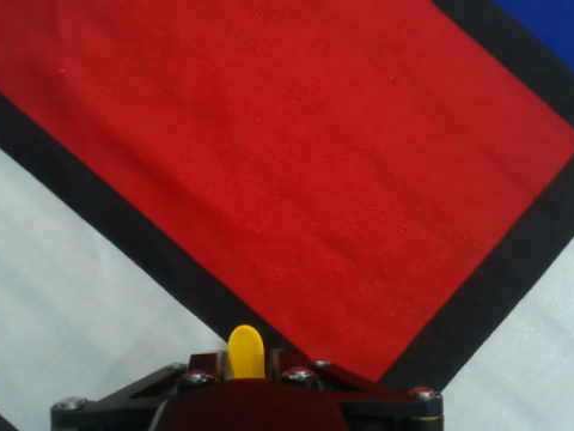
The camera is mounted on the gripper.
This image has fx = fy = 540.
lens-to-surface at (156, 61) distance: 25.4 cm
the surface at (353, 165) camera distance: 26.1 cm
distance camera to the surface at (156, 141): 25.5 cm
